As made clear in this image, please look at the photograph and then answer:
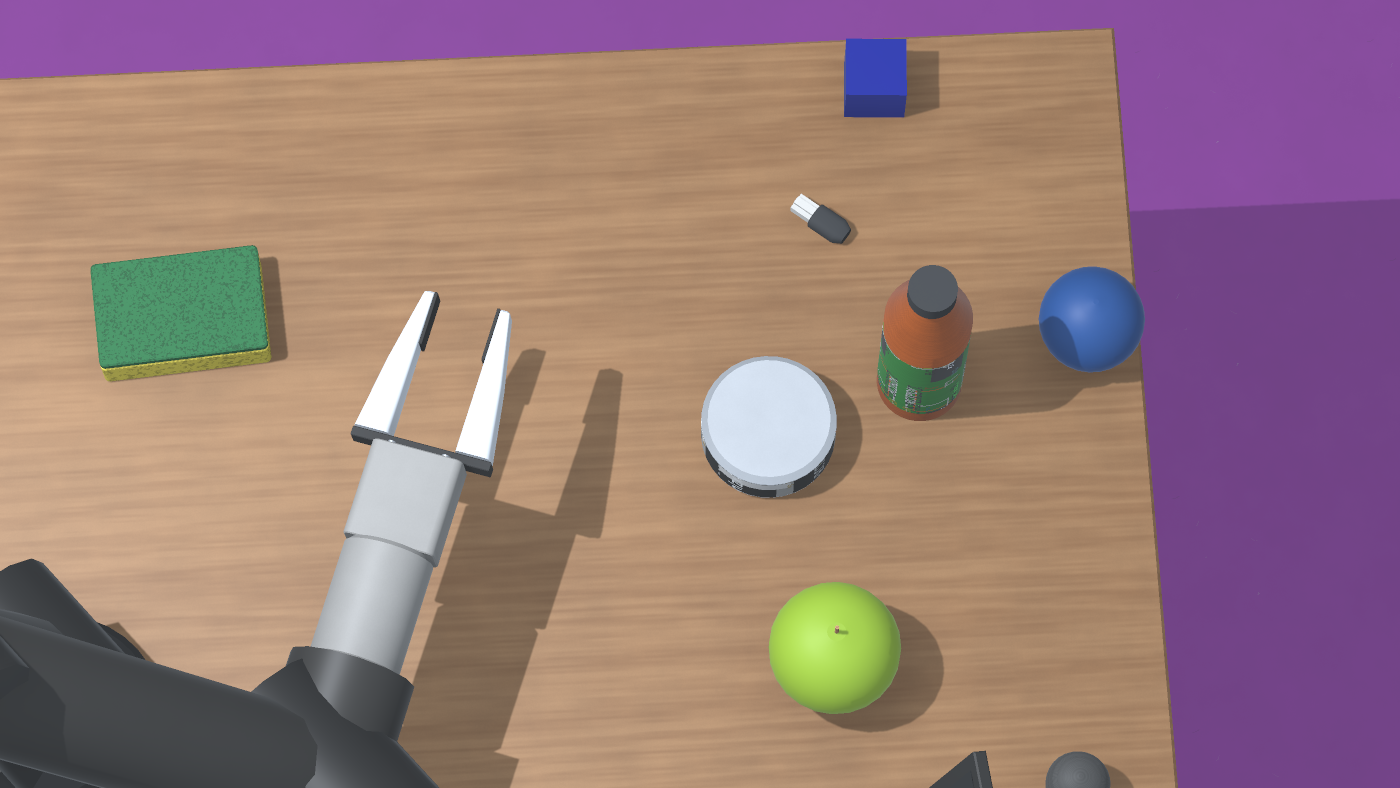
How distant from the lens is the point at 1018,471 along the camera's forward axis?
2.986 m

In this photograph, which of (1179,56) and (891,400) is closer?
(891,400)

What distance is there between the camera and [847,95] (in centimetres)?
302.6

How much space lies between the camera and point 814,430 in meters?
2.958

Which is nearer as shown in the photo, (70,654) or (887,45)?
(70,654)

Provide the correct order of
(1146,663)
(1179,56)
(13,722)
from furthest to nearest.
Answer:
(1179,56) > (1146,663) > (13,722)

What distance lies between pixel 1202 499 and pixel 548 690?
90.1 centimetres

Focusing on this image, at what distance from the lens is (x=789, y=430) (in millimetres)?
2958

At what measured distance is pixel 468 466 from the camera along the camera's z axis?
284.0 centimetres

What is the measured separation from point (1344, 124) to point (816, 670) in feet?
3.572

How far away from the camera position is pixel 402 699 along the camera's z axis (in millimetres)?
2793

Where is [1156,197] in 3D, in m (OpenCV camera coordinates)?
(0.364, -0.157, 3.771)

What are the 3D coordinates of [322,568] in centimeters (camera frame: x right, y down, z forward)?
(-23.7, 10.9, 296.5)

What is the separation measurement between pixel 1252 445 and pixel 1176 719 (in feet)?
0.758

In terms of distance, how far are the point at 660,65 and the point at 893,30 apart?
30.27 inches

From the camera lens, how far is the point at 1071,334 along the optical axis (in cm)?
295.5

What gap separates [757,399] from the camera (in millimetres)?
2964

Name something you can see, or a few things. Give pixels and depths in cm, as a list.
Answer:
- bottle (924, 345): 287.2 cm
- block (875, 78): 302.8 cm
